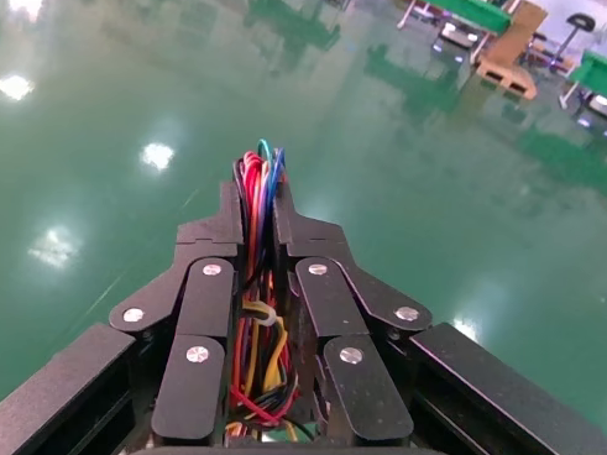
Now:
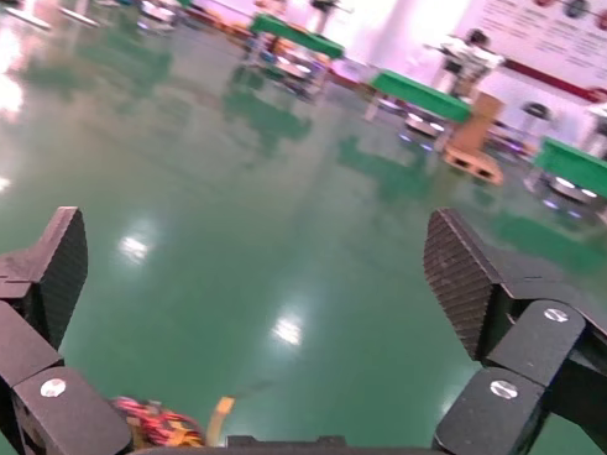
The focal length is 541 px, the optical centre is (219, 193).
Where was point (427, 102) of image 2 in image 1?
[464, 10]
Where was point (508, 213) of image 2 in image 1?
[538, 129]
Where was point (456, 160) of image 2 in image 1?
[490, 73]
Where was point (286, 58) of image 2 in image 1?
out of view
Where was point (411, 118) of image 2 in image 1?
[445, 27]
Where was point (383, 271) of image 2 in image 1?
[404, 179]
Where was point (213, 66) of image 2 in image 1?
out of view
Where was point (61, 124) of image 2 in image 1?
[82, 21]
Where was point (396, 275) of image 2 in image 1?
[416, 183]
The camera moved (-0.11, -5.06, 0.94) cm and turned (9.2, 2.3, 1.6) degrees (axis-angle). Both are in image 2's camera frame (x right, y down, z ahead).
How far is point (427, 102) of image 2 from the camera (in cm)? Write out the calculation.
In image 1: (464, 10)
Lens distortion: small
Corrected for the turn = (464, 10) rotated by (-9.2, -2.3, -1.6) degrees = (425, 99)
Disparity in y = 99 - 102 = -3 px, too small to triangulate
Estimated depth: about 567.1 cm
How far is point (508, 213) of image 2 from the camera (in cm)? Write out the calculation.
In image 1: (538, 129)
Lens distortion: small
Corrected for the turn = (538, 129) rotated by (-9.2, -2.3, -1.6) degrees = (507, 208)
Disparity in y = 208 - 213 = -5 px, too small to triangulate
Estimated depth: about 472.1 cm
